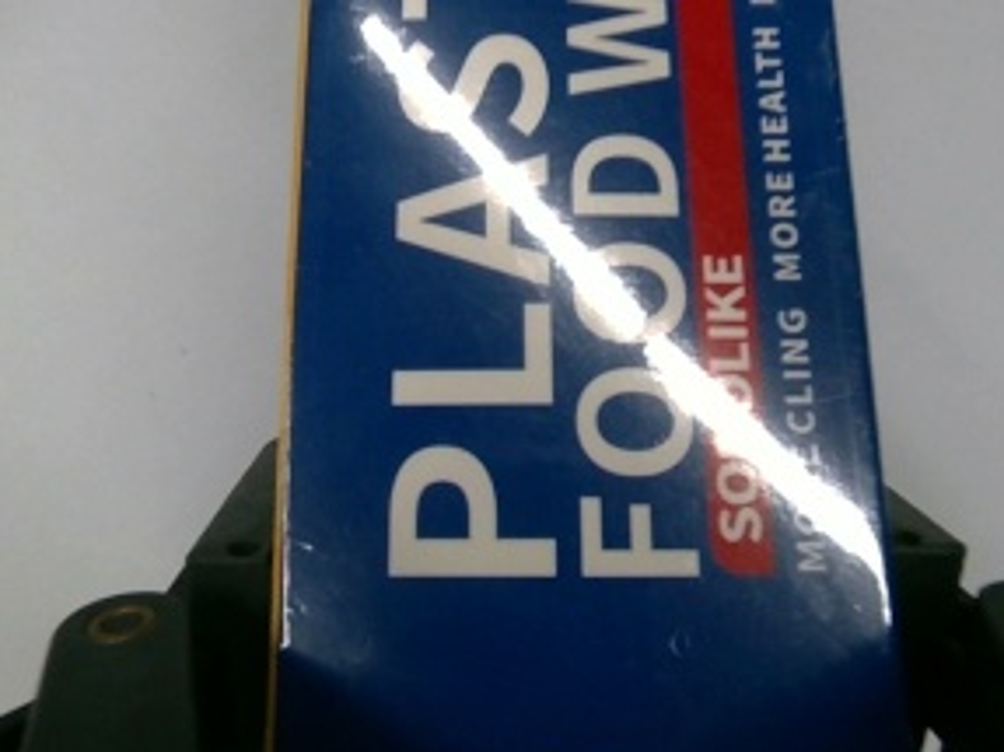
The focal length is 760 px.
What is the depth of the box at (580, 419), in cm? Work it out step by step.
Real size ≈ 5.6 cm
Endpoints: (281, 419), (876, 419)
Size in pixels = 876 - 281 = 595 px
Depth = focal length × real size / size in pixels = 760 × 5.6 / 595 = 7.2 cm
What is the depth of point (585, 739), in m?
0.065
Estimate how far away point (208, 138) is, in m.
0.196
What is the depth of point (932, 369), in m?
0.197
